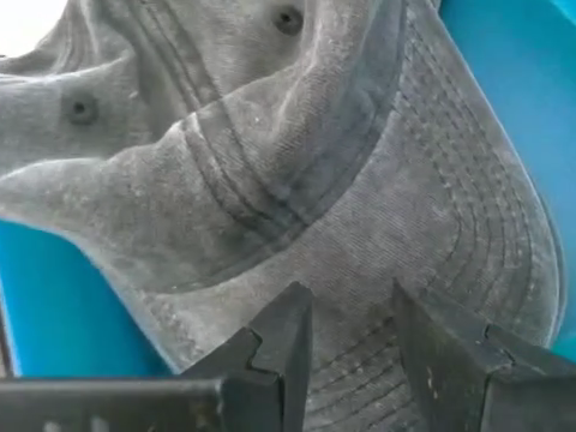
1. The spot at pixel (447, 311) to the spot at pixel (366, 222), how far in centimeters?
~3.5cm
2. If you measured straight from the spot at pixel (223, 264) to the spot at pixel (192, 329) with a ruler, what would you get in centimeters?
I'd say 2.5cm.
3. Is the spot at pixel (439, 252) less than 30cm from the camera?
yes
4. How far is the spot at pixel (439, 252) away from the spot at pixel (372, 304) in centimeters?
They're about 2.3cm apart.
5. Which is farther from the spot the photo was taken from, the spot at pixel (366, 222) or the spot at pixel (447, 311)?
I'd go with the spot at pixel (366, 222).
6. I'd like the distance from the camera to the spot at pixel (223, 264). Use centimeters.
Roughly 11.3cm from the viewpoint.
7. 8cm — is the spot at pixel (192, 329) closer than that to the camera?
no
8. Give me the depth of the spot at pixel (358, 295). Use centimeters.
I'd estimate 10.6cm.
